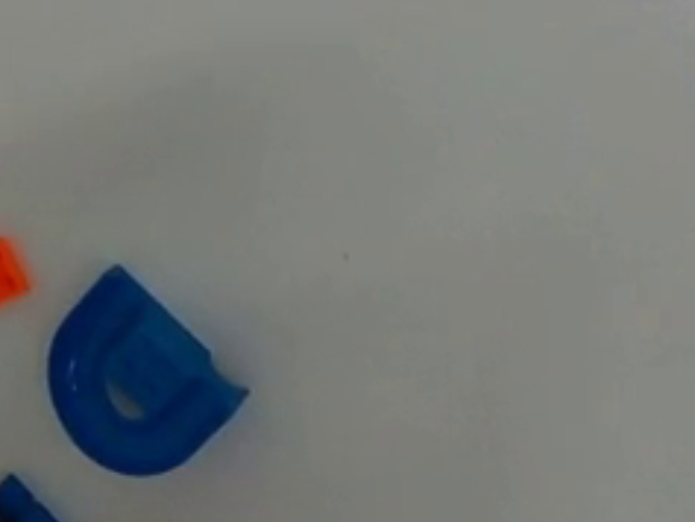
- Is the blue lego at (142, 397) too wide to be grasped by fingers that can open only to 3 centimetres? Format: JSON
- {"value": true}
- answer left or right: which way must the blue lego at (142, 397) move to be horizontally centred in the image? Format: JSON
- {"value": "right"}
